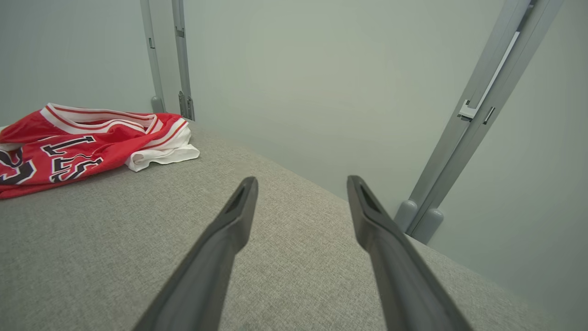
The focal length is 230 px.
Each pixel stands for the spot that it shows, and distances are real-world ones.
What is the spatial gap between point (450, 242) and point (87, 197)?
2.249 ft

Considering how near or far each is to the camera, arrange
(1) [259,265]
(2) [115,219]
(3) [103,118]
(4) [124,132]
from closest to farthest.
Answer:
(1) [259,265] → (2) [115,219] → (4) [124,132] → (3) [103,118]

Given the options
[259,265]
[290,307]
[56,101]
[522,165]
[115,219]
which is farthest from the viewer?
[56,101]

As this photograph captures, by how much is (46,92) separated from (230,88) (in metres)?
0.540

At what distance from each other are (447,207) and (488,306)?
33.4 cm

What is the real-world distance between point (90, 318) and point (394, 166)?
55.4 cm

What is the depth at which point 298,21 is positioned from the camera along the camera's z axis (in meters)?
0.560

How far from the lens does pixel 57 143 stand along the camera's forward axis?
0.288m

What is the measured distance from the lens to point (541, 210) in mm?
403

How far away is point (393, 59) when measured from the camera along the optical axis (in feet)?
1.517

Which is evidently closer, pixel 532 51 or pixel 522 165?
pixel 532 51

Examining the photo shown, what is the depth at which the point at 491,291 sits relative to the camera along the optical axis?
23.7 centimetres

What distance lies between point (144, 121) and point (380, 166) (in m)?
0.508

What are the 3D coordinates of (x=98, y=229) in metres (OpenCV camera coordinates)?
(-0.196, 0.064, 0.222)

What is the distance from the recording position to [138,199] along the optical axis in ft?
0.860

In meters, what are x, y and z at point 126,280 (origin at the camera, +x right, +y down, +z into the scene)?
(-0.139, 0.095, 0.184)

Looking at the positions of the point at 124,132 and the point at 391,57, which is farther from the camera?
the point at 391,57

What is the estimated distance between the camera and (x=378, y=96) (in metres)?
0.506

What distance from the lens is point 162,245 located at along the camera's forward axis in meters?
0.217

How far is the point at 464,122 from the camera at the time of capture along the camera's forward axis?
0.429m

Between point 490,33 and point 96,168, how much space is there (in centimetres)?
62.2

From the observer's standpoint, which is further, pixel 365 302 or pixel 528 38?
pixel 528 38

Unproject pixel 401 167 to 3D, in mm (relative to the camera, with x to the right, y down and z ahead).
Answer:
(251, 4, 529)
